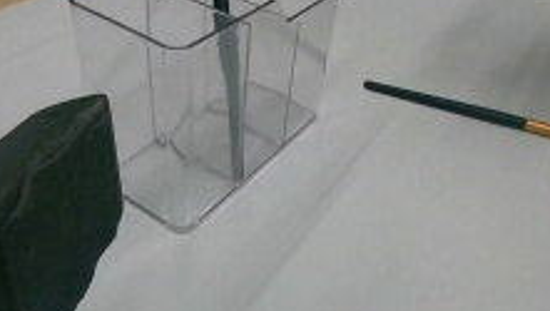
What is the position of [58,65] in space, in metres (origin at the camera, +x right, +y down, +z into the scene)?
(-0.140, -0.058, 0.356)

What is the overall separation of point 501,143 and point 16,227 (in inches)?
12.58

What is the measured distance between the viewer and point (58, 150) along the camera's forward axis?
7.8 centimetres

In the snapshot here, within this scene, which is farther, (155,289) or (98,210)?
(155,289)

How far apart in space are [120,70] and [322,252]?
0.122 m

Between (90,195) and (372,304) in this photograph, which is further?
(372,304)

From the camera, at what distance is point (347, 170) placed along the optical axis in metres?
0.302

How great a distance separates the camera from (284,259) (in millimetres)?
252

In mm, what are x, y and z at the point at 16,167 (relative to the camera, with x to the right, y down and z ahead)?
(-34, 2, 72)

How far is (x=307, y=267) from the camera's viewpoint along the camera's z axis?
0.818 feet

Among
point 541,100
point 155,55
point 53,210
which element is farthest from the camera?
point 541,100

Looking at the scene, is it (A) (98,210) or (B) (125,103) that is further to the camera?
(B) (125,103)

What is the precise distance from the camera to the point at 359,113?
34.5 cm

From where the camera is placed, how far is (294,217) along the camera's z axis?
10.74 inches

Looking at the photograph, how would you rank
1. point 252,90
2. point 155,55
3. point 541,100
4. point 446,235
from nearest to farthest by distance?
point 155,55
point 252,90
point 446,235
point 541,100

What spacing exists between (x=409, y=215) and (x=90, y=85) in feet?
0.551

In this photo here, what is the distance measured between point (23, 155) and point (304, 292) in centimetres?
18.1

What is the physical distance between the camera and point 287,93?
28.2 cm

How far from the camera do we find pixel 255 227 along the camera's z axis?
26.5 cm

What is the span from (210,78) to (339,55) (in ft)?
0.666

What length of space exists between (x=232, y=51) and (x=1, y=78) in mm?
194

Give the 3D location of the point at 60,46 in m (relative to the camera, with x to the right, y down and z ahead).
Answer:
(-0.145, -0.075, 0.373)

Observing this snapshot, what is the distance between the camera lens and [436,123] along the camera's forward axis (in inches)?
13.54
